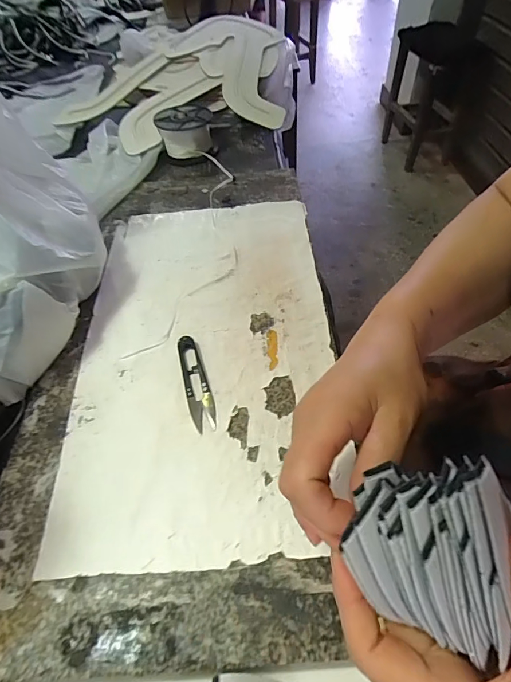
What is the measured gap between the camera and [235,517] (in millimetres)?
304

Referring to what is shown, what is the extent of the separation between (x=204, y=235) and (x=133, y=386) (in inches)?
9.30

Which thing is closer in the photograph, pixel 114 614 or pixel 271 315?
pixel 114 614

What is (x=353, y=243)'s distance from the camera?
168.5cm

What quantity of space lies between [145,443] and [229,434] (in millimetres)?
72

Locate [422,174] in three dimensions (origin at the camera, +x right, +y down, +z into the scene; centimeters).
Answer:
(83.2, -82.9, 200.8)

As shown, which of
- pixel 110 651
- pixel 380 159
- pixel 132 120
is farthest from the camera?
pixel 380 159

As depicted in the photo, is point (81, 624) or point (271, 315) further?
point (271, 315)

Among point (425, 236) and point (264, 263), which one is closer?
point (264, 263)

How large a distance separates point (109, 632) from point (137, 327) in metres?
0.27

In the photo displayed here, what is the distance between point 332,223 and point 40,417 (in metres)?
1.63

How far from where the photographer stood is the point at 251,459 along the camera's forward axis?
33.2 cm

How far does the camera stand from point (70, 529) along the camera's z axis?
1.008 feet

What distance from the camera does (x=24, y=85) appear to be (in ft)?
3.30

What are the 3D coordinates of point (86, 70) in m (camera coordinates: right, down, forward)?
(-0.442, -0.704, 1.051)

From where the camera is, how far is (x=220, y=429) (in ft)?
1.15

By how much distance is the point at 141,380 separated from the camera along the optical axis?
388 mm

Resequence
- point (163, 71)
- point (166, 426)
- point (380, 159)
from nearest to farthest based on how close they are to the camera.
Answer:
point (166, 426)
point (163, 71)
point (380, 159)

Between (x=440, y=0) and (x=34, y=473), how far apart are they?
2244mm

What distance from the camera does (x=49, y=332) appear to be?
14.89 inches

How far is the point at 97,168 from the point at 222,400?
52.4 centimetres

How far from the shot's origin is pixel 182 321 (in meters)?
0.43

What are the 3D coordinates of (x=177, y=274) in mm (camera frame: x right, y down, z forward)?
(-94, -80, 486)
